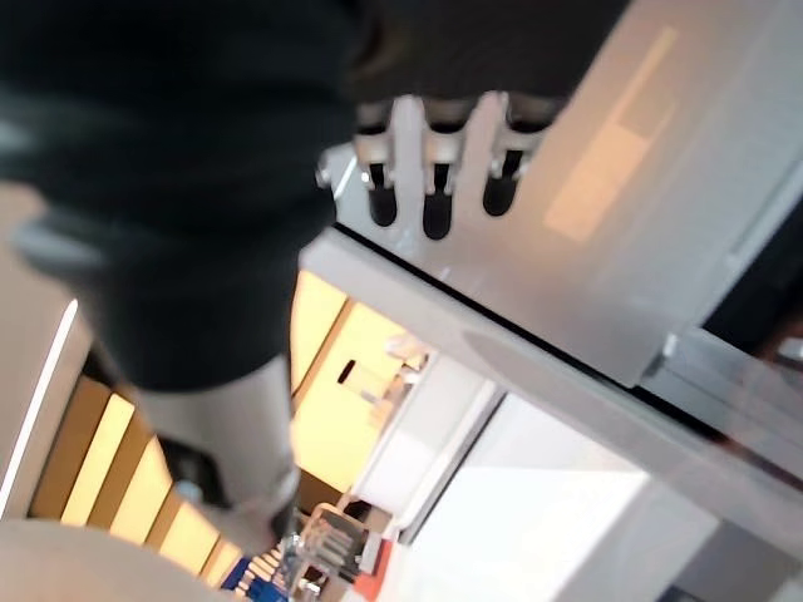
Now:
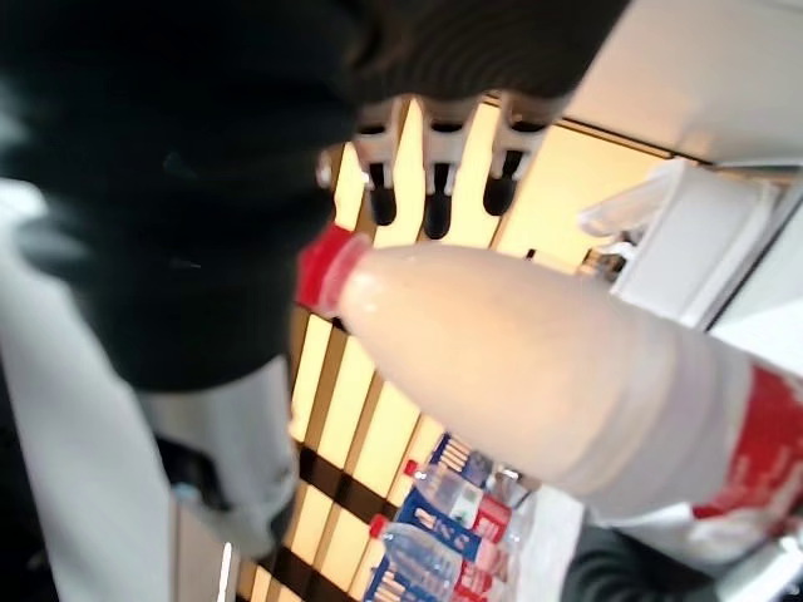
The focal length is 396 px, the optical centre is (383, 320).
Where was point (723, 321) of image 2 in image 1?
[465, 465]
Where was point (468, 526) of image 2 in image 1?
out of view
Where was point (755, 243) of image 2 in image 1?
[487, 405]
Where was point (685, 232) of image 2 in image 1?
[442, 388]
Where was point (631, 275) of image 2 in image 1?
[403, 417]
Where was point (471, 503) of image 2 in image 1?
out of view
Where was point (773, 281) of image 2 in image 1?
[492, 443]
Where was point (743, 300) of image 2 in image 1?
[477, 451]
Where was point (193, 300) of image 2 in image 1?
on the gripper
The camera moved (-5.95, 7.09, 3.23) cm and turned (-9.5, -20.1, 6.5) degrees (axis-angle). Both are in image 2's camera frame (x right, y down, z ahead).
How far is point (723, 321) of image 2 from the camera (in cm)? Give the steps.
Same point in image 1: (465, 465)
Lens distortion: small
Without the rotation = (465, 465) rotated by (9.5, 20.1, -6.5) degrees = (635, 390)
Disparity in x = 635 - 723 = -88 px
Pixels from centre = 635 - 383 = 252 px
Depth = (focal length * move right - pixels from centre * move ahead) / disparity = (396 * (-5.95) - 252 * 3.23) / (-88) = (-2356.2 - 813.96) / (-88) = -3170.16 / (-88) = 36.0 cm
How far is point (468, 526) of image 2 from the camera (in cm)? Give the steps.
Same point in image 1: out of view, so can't triangulate
Depth by eye: about 59.5 cm
